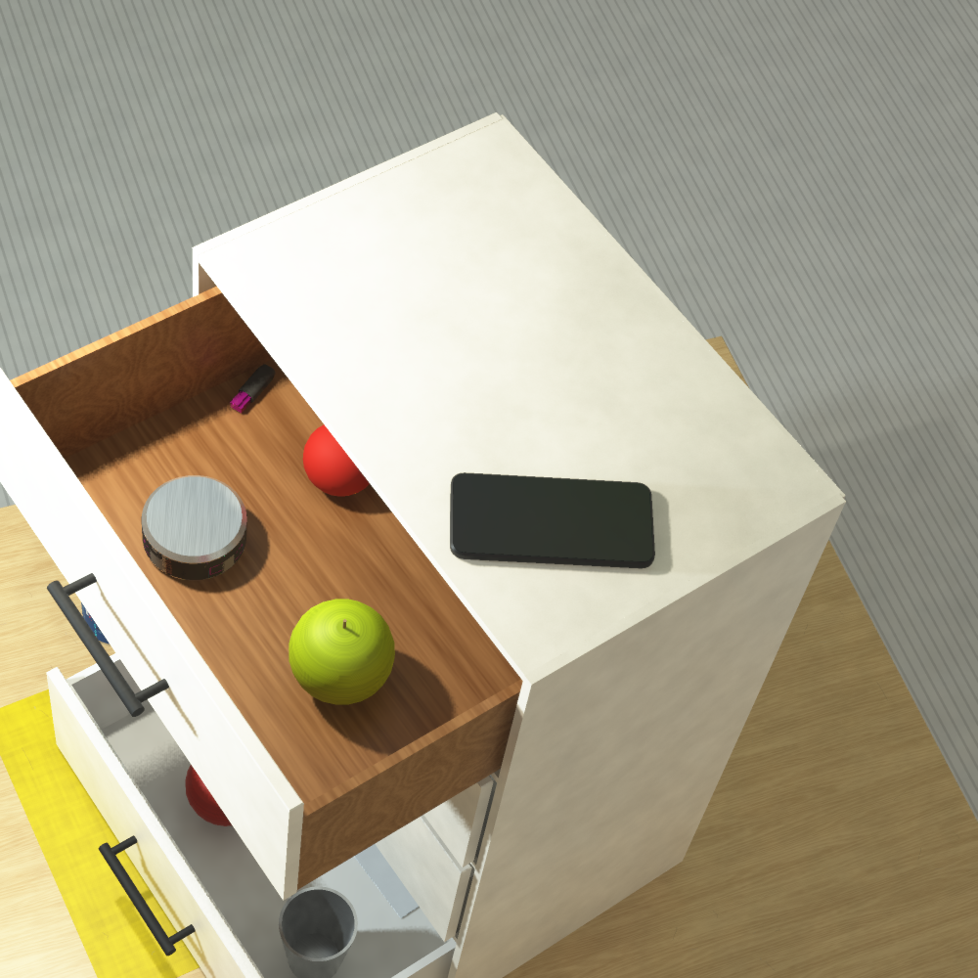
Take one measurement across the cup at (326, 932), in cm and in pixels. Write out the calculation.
Physical size: about 7.4 cm
Endpoints: (280, 932), (356, 932)
Apparent size = 356 - 280 = 76 px
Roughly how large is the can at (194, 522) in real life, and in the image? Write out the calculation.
Physical size: about 8.8 cm
Endpoints: (194, 475), (194, 579)
Apparent size = 579 - 475 = 104 px
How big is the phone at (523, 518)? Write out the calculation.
Physical size: about 15.2 cm
Endpoints: (450, 515), (652, 525)
Apparent size = sqrt((652 - 450)^2 + (525 - 515)^2) = 202 px
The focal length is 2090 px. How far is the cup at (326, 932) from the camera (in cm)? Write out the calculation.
Depth = focal length * physical size / apparent size = 2090 * 7.4 / 76 = 203.5 cm
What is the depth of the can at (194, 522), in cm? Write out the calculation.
Depth = focal length * physical size / apparent size = 2090 * 8.8 / 104 = 176.8 cm
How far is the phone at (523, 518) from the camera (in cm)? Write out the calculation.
Depth = focal length * physical size / apparent size = 2090 * 15.2 / 202 = 157.3 cm
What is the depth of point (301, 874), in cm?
154.8
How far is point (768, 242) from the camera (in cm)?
352.0
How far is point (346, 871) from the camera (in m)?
2.119
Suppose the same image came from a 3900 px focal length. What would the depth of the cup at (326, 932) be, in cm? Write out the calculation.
Depth = focal length * physical size / apparent size = 3900 * 7.4 / 76 = 379.7 cm
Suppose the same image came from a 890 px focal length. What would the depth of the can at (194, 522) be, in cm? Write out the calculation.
Depth = focal length * physical size / apparent size = 890 * 8.8 / 104 = 75.3 cm
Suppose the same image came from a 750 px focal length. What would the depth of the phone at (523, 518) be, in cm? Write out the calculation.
Depth = focal length * physical size / apparent size = 750 * 15.2 / 202 = 56.4 cm
